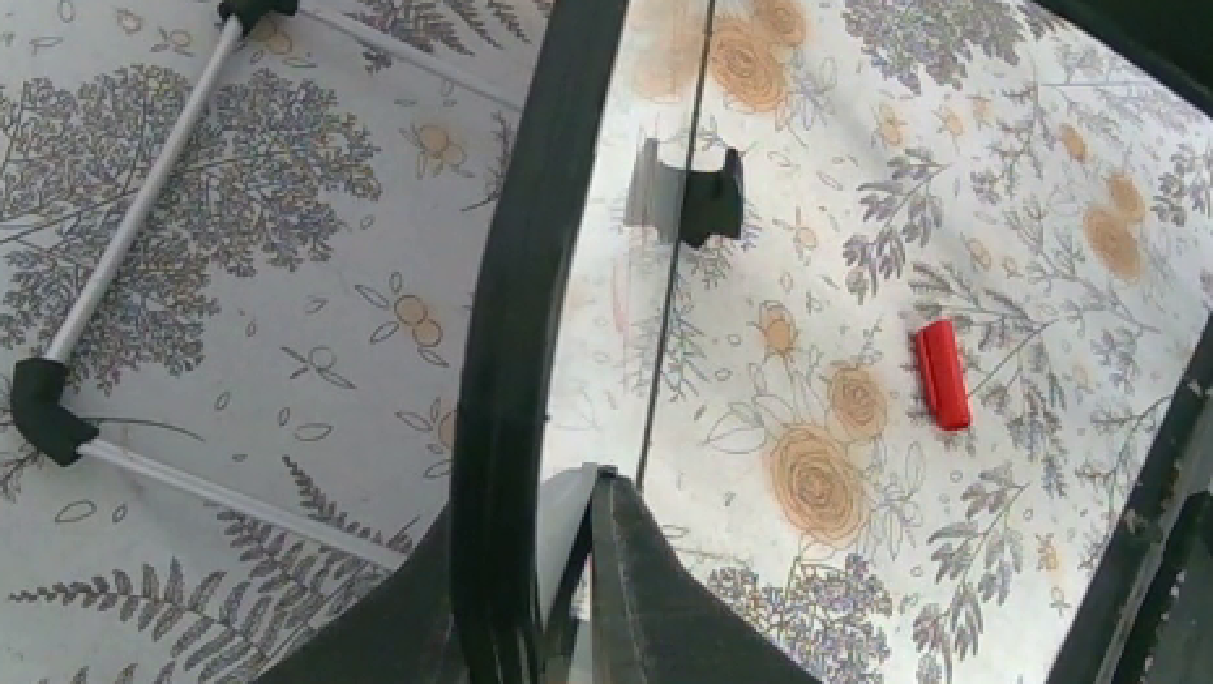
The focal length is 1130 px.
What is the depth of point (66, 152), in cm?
27.6
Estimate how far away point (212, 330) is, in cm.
27.8
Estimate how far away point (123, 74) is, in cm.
29.4
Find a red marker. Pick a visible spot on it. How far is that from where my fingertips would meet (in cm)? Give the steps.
Where the fingertips would meet: at (549, 496), depth ≈ 14.9 cm
Red marker: at (932, 343), depth ≈ 41.3 cm
Forward = object depth − fingertip depth = 41.3 − 14.9 = 26.4 cm
Right of the fingertips ≈ 13.7 cm
Down from the fingertips ≈ -2.3 cm
Distance = √(forward² + right² + down²) = √(26.4² + 13.7² + (-2.3)²) = 29.8 cm
